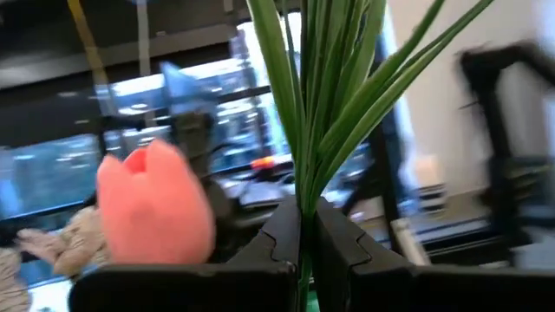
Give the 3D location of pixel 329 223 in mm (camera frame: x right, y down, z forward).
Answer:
(14, 18, 81)

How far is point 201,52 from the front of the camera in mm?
2737

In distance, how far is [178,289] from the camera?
0.117 ft

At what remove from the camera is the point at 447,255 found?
0.575m

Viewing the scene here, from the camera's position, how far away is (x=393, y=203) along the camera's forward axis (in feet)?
1.853

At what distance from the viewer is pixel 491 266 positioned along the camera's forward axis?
22.49 inches

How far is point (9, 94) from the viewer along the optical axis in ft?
9.156

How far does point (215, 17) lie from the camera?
2.751 m

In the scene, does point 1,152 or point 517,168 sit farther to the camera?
point 1,152

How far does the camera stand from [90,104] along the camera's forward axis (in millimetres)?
2763

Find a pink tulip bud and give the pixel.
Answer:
[155,208]

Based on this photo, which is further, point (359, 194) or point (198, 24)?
point (198, 24)

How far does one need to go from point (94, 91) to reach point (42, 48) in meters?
0.724

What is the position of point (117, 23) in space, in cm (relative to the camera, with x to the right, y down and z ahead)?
(-162.8, -135.6, 278.3)

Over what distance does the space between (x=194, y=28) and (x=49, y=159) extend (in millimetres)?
1915

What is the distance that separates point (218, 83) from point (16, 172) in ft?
7.088

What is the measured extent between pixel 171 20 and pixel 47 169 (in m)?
1.901

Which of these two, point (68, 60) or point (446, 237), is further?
point (68, 60)
